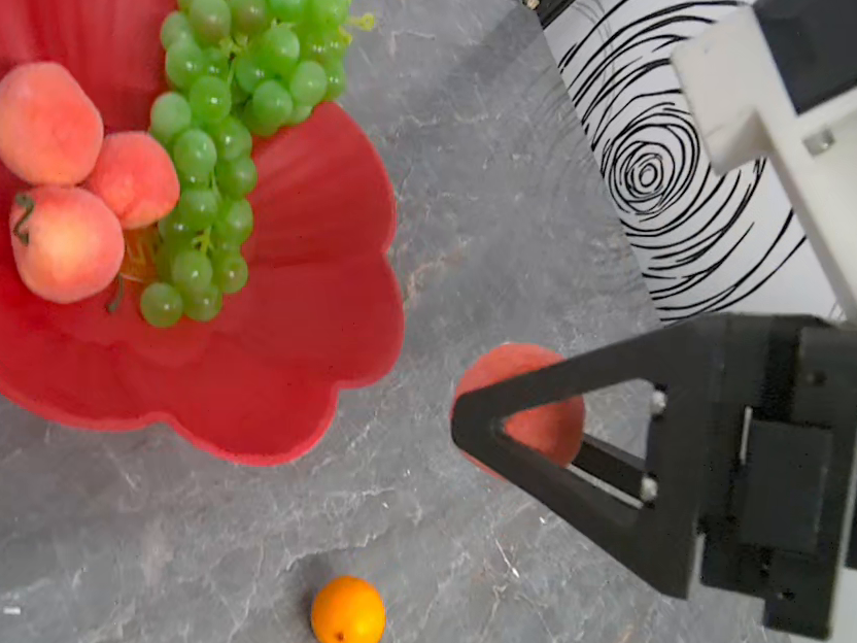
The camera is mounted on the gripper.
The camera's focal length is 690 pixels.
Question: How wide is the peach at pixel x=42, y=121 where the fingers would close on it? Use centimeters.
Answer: Roughly 4 centimeters.

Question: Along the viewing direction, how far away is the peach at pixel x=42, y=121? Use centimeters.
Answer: 26 centimeters from the camera.

